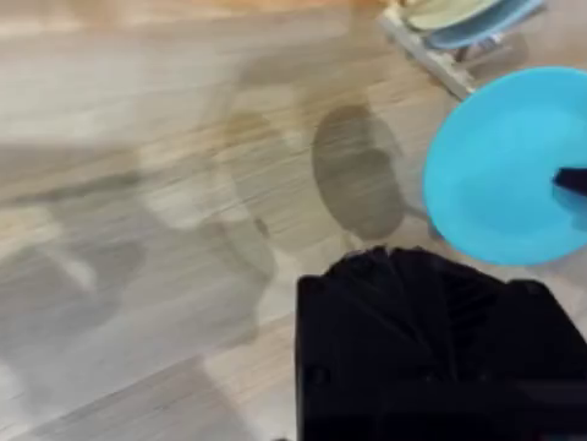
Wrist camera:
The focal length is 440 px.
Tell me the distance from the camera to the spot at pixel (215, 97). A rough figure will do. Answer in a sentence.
From the lens, the spot at pixel (215, 97) is about 326 millimetres away.
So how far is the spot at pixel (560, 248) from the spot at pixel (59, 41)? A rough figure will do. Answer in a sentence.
Measured point to point, the spot at pixel (560, 248) and the spot at pixel (59, 41) are 343 millimetres apart.
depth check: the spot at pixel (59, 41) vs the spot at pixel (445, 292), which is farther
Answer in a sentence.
Between the spot at pixel (59, 41) and the spot at pixel (445, 292), the object deeper in the scene is the spot at pixel (59, 41).
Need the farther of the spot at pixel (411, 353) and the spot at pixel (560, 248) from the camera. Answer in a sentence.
Between the spot at pixel (560, 248) and the spot at pixel (411, 353), the one that lies farther from the camera is the spot at pixel (560, 248).
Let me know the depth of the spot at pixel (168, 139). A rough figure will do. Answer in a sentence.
In camera coordinates, the spot at pixel (168, 139) has a depth of 310 millimetres.
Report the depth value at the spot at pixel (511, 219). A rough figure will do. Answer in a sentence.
The camera is separated from the spot at pixel (511, 219) by 286 millimetres.
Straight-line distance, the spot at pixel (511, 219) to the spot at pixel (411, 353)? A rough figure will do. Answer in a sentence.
Measured point to point, the spot at pixel (511, 219) and the spot at pixel (411, 353) are 188 millimetres apart.
